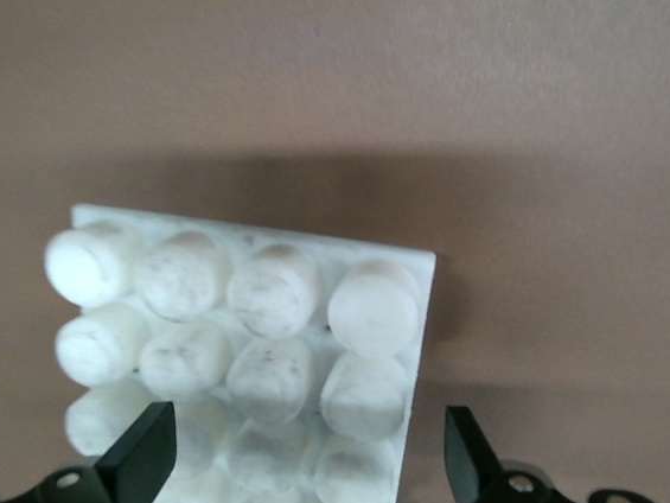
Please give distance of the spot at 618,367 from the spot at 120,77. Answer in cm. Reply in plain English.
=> Close to 19.2 cm.
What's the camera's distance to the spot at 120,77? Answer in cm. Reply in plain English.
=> About 15.5 cm.
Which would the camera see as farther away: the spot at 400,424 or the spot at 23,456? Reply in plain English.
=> Probably the spot at 23,456.
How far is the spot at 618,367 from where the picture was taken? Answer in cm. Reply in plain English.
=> The depth is 14.9 cm.
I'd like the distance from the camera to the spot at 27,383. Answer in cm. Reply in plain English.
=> The depth is 20.4 cm.
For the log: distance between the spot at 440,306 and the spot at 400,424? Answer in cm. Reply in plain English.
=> ~4.2 cm
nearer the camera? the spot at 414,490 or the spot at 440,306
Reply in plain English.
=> The spot at 440,306 is closest.
